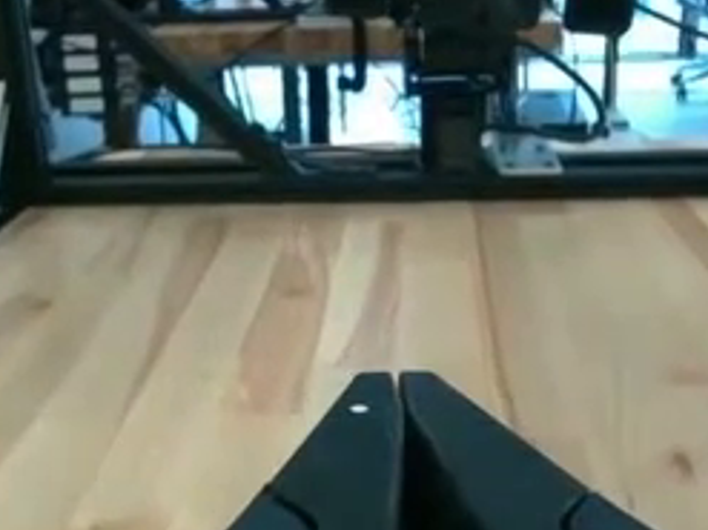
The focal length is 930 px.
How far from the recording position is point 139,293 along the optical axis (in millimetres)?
617

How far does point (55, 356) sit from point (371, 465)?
0.489m

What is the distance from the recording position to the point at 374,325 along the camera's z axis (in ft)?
1.826

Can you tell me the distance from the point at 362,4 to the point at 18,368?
0.295 m

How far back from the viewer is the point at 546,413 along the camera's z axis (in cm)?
46.3

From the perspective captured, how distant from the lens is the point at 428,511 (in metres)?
0.084

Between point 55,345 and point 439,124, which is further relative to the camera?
point 439,124

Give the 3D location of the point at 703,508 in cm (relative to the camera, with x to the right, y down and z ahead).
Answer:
(14.6, 10.2, 39.4)

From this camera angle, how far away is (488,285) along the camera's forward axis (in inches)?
23.80

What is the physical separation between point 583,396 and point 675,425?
47mm

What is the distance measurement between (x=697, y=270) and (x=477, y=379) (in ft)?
0.685

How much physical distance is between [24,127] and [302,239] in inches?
10.50

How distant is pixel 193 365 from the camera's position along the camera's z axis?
1.700ft

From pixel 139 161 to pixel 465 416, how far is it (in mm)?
772

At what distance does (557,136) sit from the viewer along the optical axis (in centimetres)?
83.3

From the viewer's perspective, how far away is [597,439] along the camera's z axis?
44.2cm

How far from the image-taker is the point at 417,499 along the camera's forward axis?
0.287 feet

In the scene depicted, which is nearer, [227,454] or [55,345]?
[227,454]

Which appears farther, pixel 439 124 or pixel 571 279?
pixel 439 124

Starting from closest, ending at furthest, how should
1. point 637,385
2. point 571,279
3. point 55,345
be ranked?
point 637,385 < point 55,345 < point 571,279

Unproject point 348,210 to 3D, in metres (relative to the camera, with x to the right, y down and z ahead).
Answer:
(-0.005, -0.044, 0.757)

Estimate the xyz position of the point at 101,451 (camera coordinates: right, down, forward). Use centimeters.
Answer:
(-12.0, 8.9, 44.1)

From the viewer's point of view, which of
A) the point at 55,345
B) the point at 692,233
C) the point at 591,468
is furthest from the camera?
the point at 692,233
